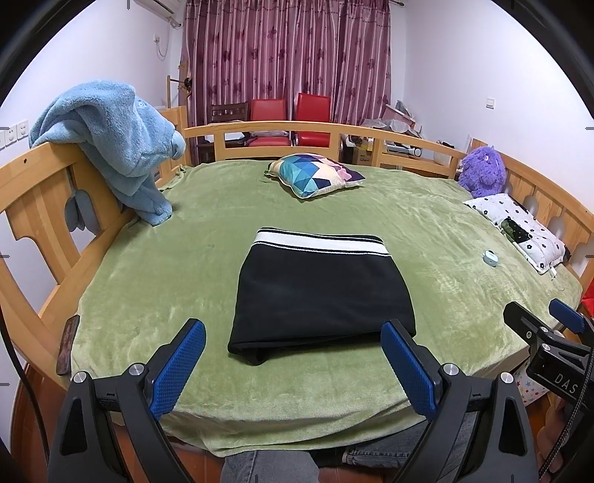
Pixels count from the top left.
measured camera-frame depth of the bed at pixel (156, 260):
53.0 centimetres
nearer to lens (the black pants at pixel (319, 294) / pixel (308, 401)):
Pixel (308, 401)
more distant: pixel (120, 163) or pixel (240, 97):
Pixel (240, 97)
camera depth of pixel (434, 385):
6.4 centimetres
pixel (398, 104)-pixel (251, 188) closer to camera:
Pixel (251, 188)
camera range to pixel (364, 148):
186.6 centimetres
